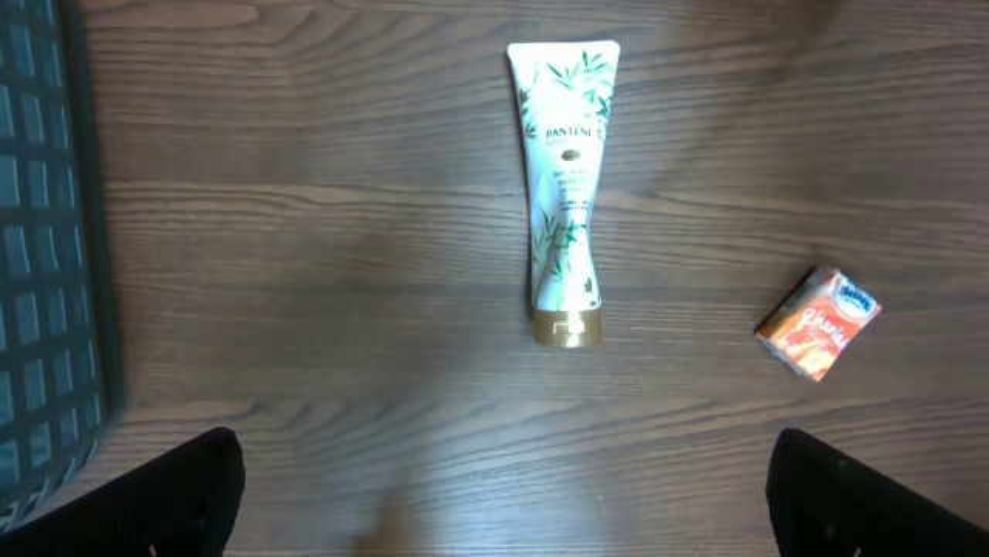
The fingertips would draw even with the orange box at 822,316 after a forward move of 0.242 meters.
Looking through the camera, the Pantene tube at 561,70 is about 0.344 meters away.
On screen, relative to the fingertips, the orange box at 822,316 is higher.
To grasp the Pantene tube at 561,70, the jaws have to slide right.
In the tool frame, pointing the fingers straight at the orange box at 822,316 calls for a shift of 0.237 meters right and 0.110 meters down.
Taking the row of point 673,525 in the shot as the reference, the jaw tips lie above it.
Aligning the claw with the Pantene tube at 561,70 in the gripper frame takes 0.046 meters right and 0.050 meters up.
